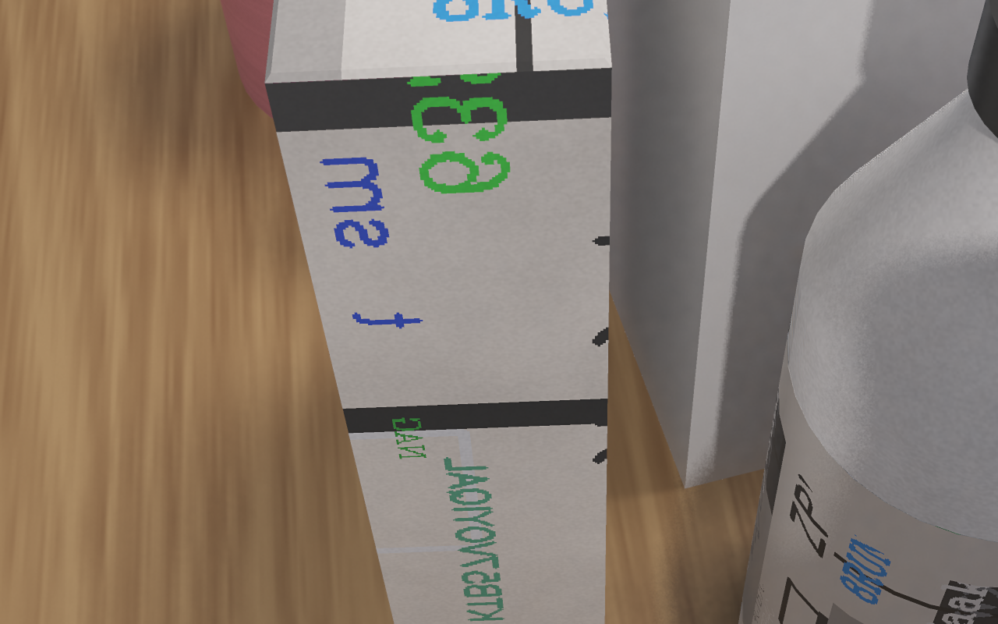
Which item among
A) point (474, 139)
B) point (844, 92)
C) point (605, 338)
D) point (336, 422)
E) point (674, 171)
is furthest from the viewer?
point (336, 422)

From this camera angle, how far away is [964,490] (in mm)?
205

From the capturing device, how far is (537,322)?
21.5cm

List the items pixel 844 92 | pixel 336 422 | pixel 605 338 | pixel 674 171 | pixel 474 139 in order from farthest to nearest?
pixel 336 422 > pixel 674 171 > pixel 844 92 > pixel 605 338 > pixel 474 139

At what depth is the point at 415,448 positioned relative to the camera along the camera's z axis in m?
0.241

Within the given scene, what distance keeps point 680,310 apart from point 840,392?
94 millimetres

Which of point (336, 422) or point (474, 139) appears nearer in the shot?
point (474, 139)

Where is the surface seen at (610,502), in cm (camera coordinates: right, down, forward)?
(2.4, 4.2, 33.8)

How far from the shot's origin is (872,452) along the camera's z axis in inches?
8.34

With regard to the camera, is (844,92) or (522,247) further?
(844,92)

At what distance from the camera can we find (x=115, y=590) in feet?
1.085

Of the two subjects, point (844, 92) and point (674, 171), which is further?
point (674, 171)

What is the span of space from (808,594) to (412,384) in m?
0.079

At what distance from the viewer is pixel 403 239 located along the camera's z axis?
199 millimetres

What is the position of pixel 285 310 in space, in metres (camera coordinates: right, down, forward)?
(-0.052, 0.000, 0.374)

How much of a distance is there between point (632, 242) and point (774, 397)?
0.150 ft

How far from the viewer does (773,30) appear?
23.3 cm

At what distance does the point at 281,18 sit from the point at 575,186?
0.136ft

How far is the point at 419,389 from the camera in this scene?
228 mm

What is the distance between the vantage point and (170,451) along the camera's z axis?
13.84 inches

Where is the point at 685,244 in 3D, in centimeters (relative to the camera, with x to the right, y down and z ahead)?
(3.5, -1.3, 28.7)

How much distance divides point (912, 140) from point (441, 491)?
0.095m
